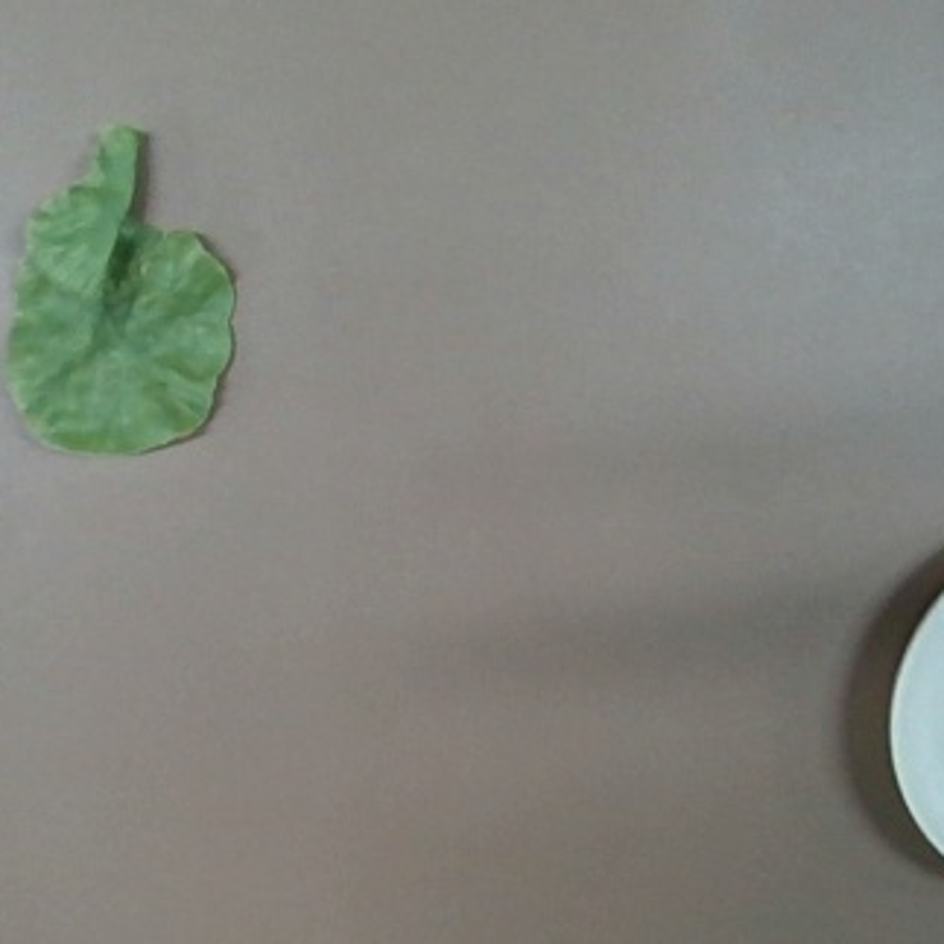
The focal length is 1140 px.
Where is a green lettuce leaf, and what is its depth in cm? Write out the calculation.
Location: (121, 340)
Edge pixels: (119, 127), (119, 451)
Size in pixels = 451 − 127 = 324 px
True size ≈ 14.5 cm
Distance = focal length × true size / size in pixels = 1140 × 14.5 / 324 = 51.0 cm
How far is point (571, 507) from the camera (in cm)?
54.6
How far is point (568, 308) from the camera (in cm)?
52.7
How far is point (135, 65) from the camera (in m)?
0.51
